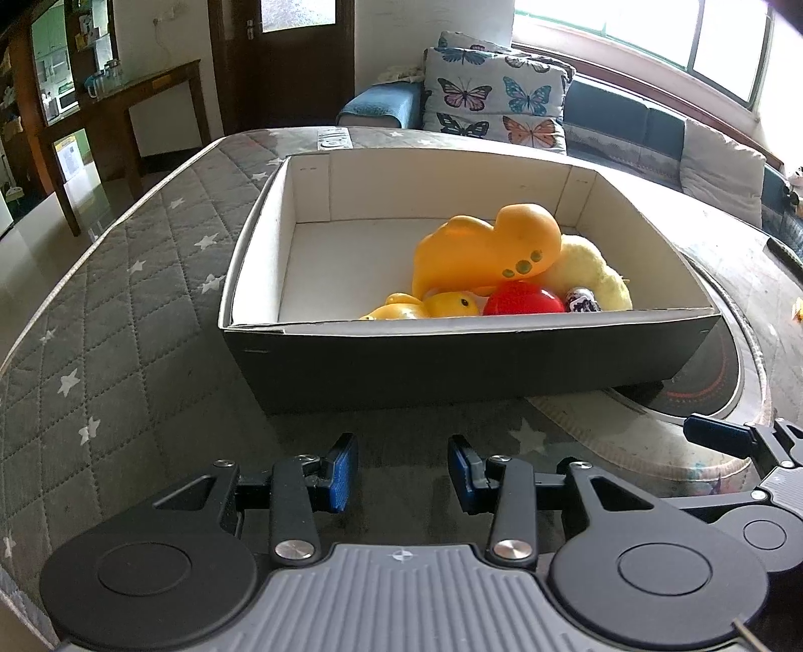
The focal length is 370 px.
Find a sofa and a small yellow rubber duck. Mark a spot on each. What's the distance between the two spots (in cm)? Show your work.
Sofa: pixel (653, 126), depth ~ 125.4 cm
Small yellow rubber duck: pixel (442, 305), depth ~ 19.6 cm
Gap in the image plane ~ 159.4 cm
Depth gap = 125.4 - 19.6 = 105.8 cm
Total distance = sqrt(gap in the image plane**2 + depth gap**2) = sqrt(159.4**2 + 105.8**2) = 191.3 cm
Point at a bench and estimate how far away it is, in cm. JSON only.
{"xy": [116, 321], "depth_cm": 23.3}
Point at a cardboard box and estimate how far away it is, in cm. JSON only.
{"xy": [467, 361], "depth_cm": 16.1}
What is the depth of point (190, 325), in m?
0.23
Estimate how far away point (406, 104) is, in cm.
111.4
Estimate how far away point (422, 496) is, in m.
0.17
